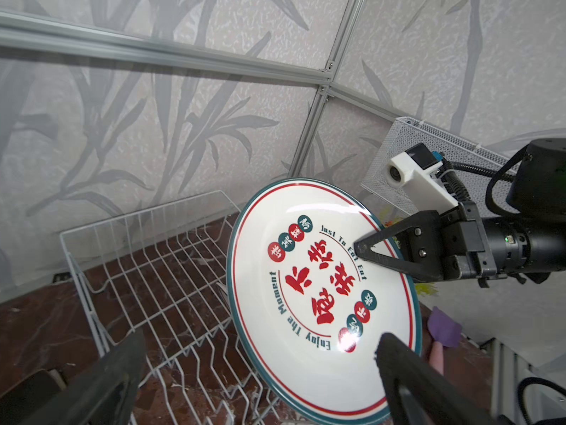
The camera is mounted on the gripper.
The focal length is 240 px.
- Which has the lower depth value, point <188, 146> or point <431, 95>?
- point <188, 146>
- Estimate depth: point <196, 313>. In m, please.
- 0.460 metres
- Let me know whether point <536, 179> is farther from the camera than 0.46 metres. (Y/N)
- N
- what depth is point <6, 338> at
In m, please.
- 0.330 metres
